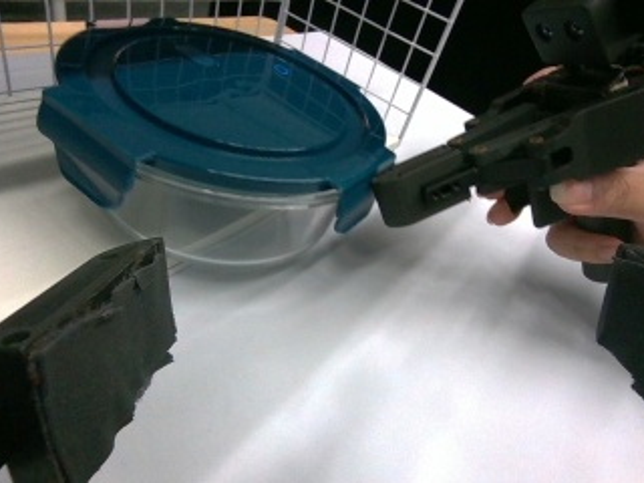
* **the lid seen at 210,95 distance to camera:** 20.8 cm
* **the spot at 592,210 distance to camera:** 18.9 cm
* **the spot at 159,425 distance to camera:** 16.8 cm
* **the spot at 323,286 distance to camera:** 24.6 cm
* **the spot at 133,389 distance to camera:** 7.2 cm
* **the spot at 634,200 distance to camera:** 18.8 cm
